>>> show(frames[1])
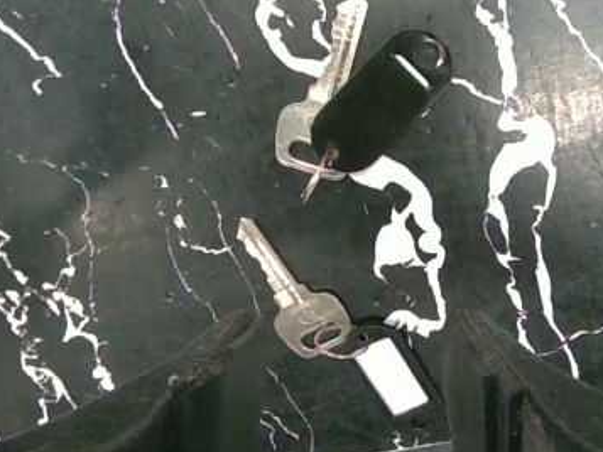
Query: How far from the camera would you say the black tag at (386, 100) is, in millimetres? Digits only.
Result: 190
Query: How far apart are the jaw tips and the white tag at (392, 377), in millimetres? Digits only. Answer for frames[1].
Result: 84
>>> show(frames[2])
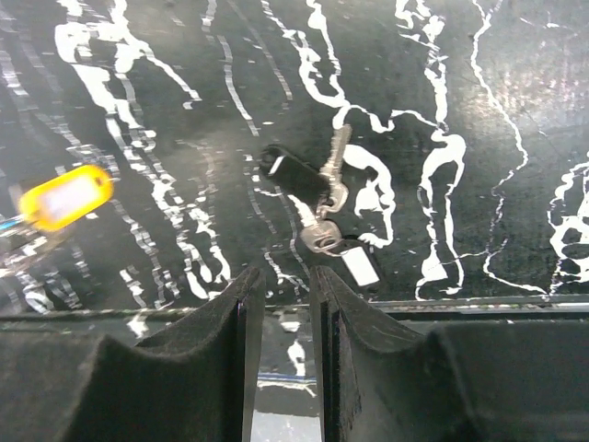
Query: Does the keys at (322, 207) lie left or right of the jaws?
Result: right
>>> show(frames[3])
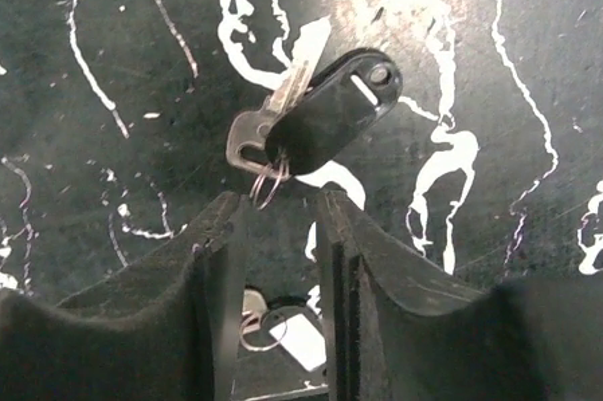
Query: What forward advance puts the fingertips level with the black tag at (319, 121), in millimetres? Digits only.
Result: 24
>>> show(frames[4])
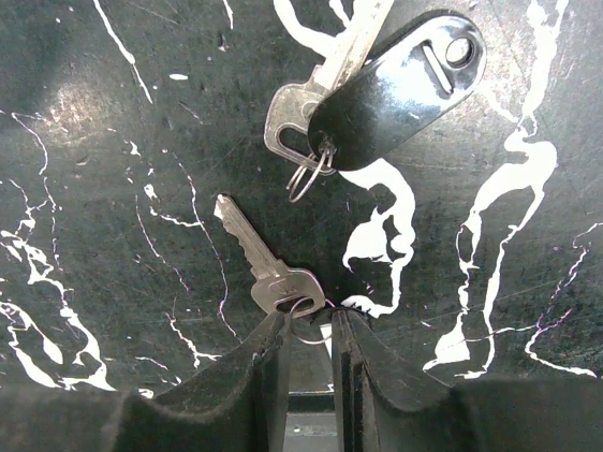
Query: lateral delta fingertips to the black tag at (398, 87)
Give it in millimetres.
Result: right: 28
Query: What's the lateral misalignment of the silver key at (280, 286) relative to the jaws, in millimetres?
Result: left: 6
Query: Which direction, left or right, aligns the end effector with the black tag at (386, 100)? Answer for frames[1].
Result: right
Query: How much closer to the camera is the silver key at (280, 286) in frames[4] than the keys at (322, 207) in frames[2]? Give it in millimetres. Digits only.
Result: 76
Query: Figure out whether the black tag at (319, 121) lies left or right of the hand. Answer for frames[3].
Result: right
